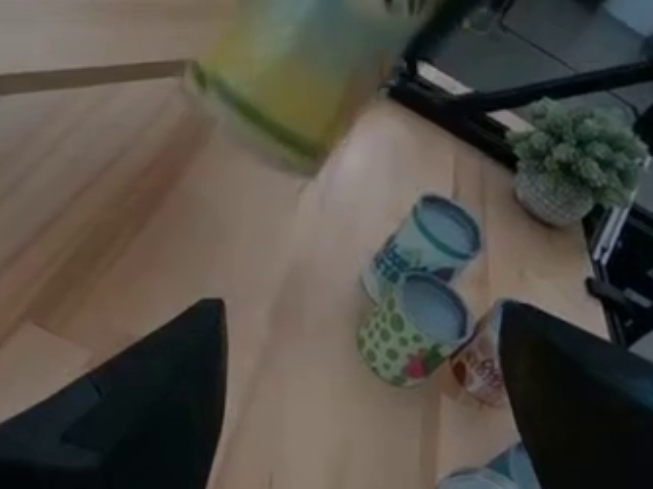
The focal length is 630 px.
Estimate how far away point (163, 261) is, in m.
0.440
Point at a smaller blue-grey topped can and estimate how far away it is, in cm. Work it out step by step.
Pixel: (435, 243)
Opposite edges: (393, 234), (452, 280)
Apparent span = sqrt((452 - 393)^2 + (280 - 234)^2) = 75 px
Actual span ≈ 5.6 cm
Depth = focal length * actual span / apparent span = 630 * 5.6 / 75 = 47.0 cm
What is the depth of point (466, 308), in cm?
46.8
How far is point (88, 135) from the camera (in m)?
0.493
